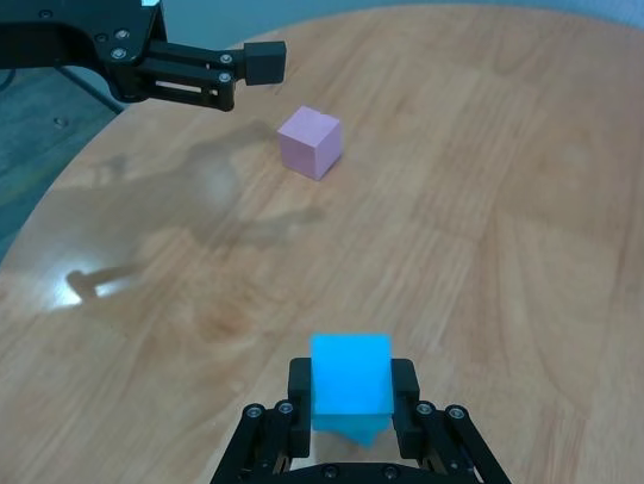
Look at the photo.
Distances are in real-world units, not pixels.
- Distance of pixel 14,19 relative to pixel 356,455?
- 233 millimeters.
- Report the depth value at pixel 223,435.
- 224 millimeters.
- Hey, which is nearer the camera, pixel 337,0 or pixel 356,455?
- Pixel 356,455.
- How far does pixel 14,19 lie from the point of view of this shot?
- 186 millimeters.
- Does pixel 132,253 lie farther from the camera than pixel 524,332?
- Yes.
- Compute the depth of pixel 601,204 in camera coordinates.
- 294 millimeters.
